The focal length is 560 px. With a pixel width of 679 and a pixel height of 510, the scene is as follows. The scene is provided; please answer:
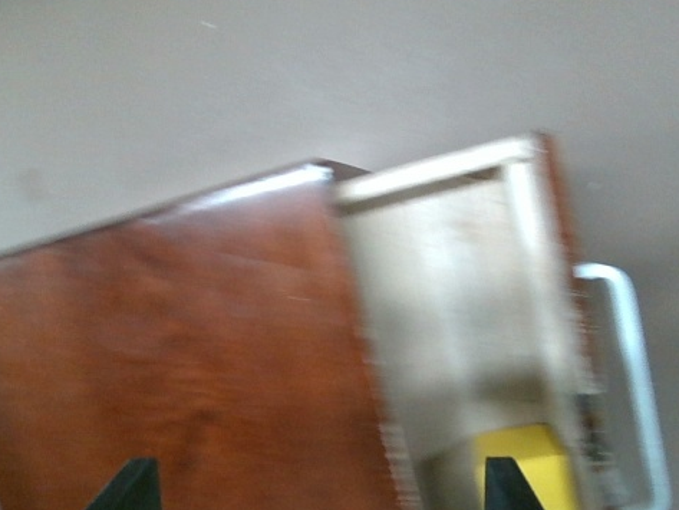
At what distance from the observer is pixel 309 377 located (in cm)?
29.1

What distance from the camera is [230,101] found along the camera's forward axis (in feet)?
1.63

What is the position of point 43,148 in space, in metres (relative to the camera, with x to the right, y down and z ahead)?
(-0.283, -0.101, 0.531)

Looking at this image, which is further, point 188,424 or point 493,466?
point 188,424

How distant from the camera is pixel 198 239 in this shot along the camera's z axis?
0.960 ft

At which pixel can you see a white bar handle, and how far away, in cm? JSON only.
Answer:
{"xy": [632, 379], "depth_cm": 46.8}

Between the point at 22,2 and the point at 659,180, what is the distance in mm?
579

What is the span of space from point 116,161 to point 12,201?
121mm

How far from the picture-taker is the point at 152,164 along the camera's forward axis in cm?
51.5

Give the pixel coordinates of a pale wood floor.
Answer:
(467, 292)

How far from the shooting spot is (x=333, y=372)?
0.29m

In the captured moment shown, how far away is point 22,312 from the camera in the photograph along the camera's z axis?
1.033 ft

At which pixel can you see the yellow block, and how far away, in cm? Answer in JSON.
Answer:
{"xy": [533, 460], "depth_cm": 31.2}

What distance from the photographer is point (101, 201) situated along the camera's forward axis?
1.730ft

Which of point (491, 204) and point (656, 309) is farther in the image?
point (656, 309)

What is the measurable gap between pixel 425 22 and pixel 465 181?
0.18 meters

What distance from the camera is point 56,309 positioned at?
0.31 meters

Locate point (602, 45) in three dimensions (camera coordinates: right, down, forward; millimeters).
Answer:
(205, -164, 443)

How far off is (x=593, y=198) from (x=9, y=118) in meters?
0.54
